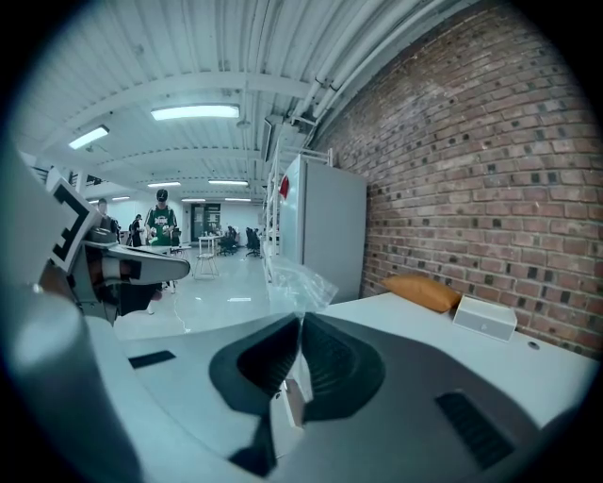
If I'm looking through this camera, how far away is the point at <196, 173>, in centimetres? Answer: About 347.0 centimetres.
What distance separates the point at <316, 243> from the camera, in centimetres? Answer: About 86.2 centimetres.
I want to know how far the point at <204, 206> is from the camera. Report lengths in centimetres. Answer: About 378.3 centimetres.
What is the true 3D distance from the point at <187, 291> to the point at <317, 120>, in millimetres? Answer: About 3247 millimetres.
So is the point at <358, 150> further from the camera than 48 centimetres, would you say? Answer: Yes.
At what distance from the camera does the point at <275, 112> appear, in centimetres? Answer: About 174.3 centimetres.
